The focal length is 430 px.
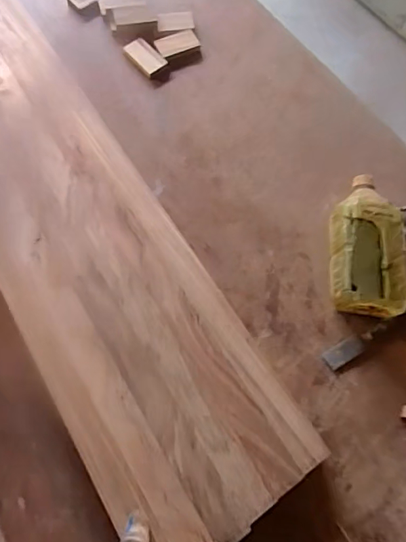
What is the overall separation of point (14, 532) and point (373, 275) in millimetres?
593

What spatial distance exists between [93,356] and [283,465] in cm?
26.0

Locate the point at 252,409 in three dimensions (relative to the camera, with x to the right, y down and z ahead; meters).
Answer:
(0.056, 0.162, 0.590)

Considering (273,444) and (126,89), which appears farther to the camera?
(126,89)

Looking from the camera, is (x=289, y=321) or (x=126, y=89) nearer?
(x=289, y=321)

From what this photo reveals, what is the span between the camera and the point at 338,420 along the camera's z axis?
2.119 feet

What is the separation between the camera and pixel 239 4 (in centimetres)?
80.1

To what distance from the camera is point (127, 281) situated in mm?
610

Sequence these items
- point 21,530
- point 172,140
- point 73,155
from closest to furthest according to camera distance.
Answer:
point 21,530, point 73,155, point 172,140

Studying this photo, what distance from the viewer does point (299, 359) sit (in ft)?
2.164

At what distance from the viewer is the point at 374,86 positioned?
1747mm

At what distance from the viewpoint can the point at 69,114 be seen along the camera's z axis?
0.662 metres

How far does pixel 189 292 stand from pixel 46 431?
0.250 m

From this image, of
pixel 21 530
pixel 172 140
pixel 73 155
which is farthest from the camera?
pixel 172 140

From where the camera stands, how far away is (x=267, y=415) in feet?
1.942

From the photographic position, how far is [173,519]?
0.543 metres

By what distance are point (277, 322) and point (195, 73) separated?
468 mm

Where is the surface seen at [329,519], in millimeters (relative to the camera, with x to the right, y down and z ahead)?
(146, 290, 616)

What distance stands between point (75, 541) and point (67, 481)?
0.060m

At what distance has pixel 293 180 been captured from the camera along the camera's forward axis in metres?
0.732

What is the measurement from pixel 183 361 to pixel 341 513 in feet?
0.851

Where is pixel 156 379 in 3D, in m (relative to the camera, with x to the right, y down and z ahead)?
(-0.064, 0.130, 0.582)

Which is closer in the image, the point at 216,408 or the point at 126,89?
the point at 216,408
